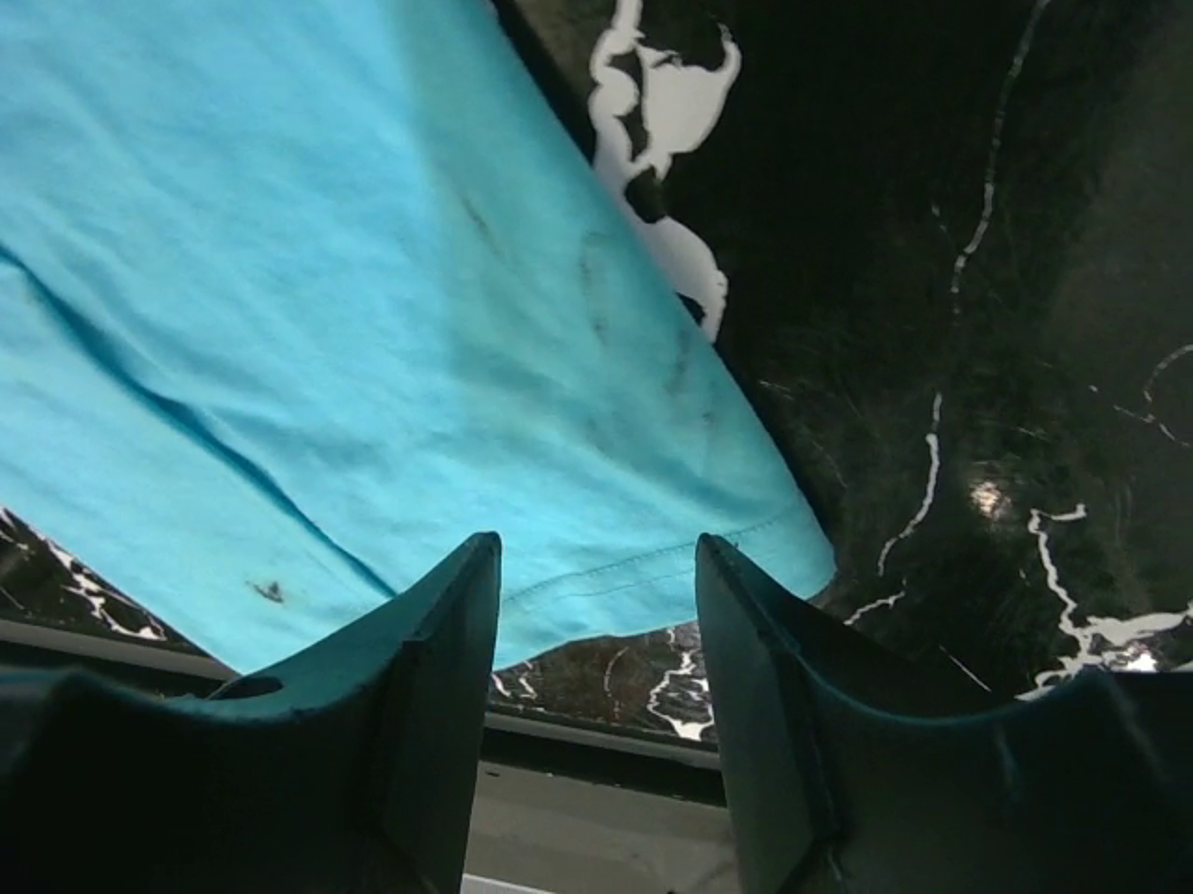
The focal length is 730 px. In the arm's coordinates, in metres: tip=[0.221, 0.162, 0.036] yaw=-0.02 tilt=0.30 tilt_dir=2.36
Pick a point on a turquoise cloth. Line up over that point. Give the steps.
Turquoise cloth: pixel (338, 321)
Spot straight below the gripper: (618, 478)
Error right in the picture ≈ -0.062 m
Error up in the picture ≈ 0.034 m
Picture right, in the arm's axes = (cos(yaw), sin(yaw)) = (cos(-0.02), sin(-0.02)) = (1.000, -0.020)
Picture up, in the arm's axes = (-sin(yaw), cos(yaw)) = (0.020, 1.000)
Move = error right × picture right + error up × picture up = -0.062 × (1.000, -0.020) + 0.034 × (0.020, 1.000) = (-0.061, 0.035) m
New position = tip + move = (0.221, 0.162) + (-0.061, 0.035) = (0.160, 0.197) m
Length of the move = √((-0.061)² + 0.035²) = 0.070 m
Lined up already (within 0.02 m)? 0.070 ≥ 0.02, so no
